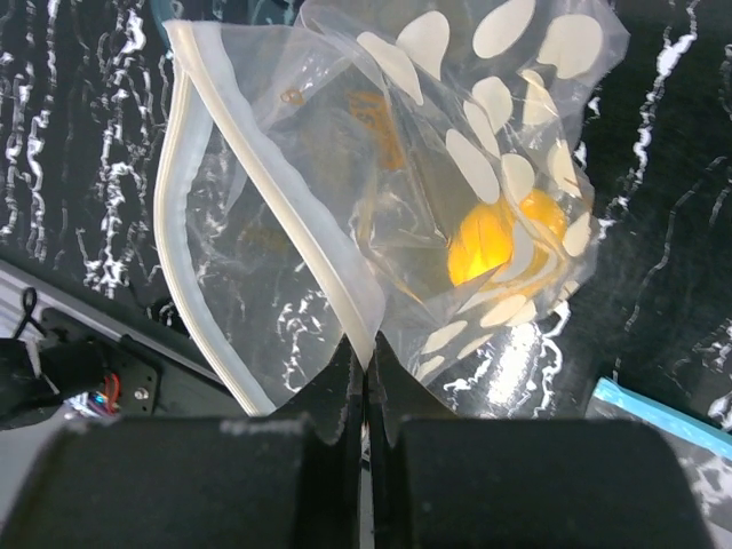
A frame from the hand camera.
Quick one: depth of the spot at x=562, y=130?
A) 600 millimeters B) 322 millimeters
B)
Is distance camera to the spot at x=627, y=109 smaller than 400 millimeters?
A) No B) Yes
B)
Quick one: how much further out is the spot at x=10, y=402 than the spot at x=676, y=240?
A) 49 millimeters B) 104 millimeters
B)
